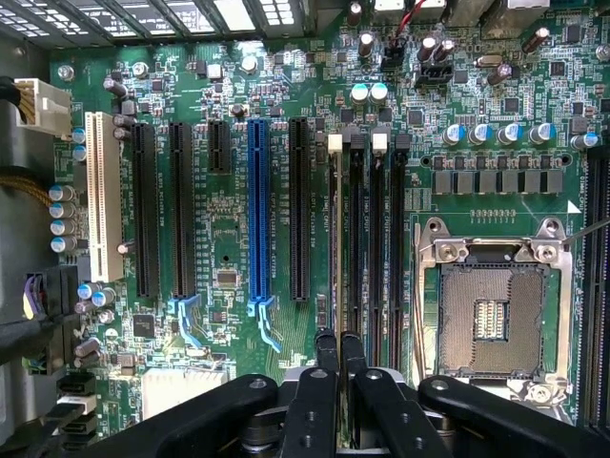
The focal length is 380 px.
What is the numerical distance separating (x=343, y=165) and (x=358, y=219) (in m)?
0.028

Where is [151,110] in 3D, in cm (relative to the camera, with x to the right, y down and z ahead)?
(-8.1, -6.5, 19.6)

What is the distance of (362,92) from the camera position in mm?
179

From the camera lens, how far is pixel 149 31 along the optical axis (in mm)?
184

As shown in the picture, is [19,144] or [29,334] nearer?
[29,334]

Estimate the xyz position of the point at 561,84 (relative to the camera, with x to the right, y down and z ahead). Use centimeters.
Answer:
(12.4, -7.1, 17.8)

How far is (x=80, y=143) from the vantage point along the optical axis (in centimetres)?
19.5

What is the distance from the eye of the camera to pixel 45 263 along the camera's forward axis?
200 mm

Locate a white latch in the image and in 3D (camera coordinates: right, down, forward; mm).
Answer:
(334, 143), at (13, -41, 171)

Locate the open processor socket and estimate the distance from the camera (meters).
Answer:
(496,320), 0.187 meters

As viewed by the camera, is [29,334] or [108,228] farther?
[108,228]

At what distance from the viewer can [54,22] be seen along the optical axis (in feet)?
0.568

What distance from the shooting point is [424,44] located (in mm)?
171

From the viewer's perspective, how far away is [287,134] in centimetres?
19.2

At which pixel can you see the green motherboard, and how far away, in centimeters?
[230,230], 19.7 centimeters

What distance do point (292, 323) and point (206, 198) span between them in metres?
0.080

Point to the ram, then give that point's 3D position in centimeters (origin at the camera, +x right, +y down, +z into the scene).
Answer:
(335, 248), at (1.6, 0.8, 18.9)

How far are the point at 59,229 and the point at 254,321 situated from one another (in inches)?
4.46

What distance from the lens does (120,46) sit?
0.642 ft

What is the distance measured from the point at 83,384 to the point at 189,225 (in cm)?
10.6

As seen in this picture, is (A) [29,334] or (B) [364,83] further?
(B) [364,83]
